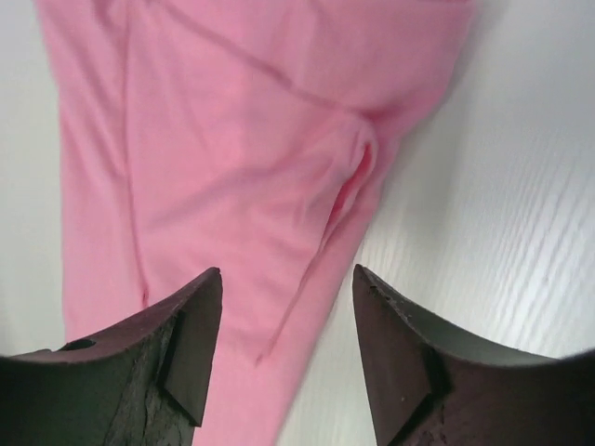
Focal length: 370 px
Q: How far is point column 451, row 180 from where the picture was taken?
[a] 0.093 metres
[b] 0.340 metres
[c] 0.178 metres
A: [c] 0.178 metres
Q: depth from camera for point column 358, row 74
[a] 0.104 metres
[b] 0.319 metres
[c] 0.182 metres
[d] 0.059 metres
A: [c] 0.182 metres
Q: Depth of point column 174, row 169 from the viewer?
[a] 0.075 metres
[b] 0.136 metres
[c] 0.448 metres
[d] 0.247 metres
A: [d] 0.247 metres
Q: depth check: point column 223, row 347 beyond point column 329, row 316?
[a] No
[b] Yes
A: [b] Yes
